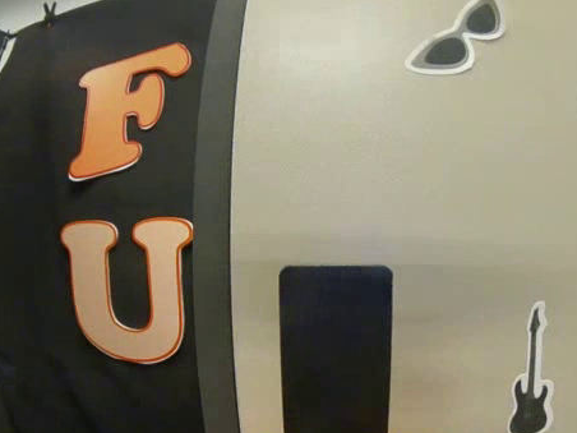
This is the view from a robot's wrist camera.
The depth of the surface at (12, 150) exceeds that of the door at (213, 216) by 60.7 cm.
In this image, the depth of the surface at (171, 271) is roughly 69.9 cm.
Of the surface at (129, 383) and the surface at (75, 31), the one sitting further away is the surface at (75, 31).
As the crow flies, the surface at (75, 31) to the door at (213, 216) is 95.5 cm.
Relative to the camera, the surface at (31, 124) sits at a depth of 80.5 cm.
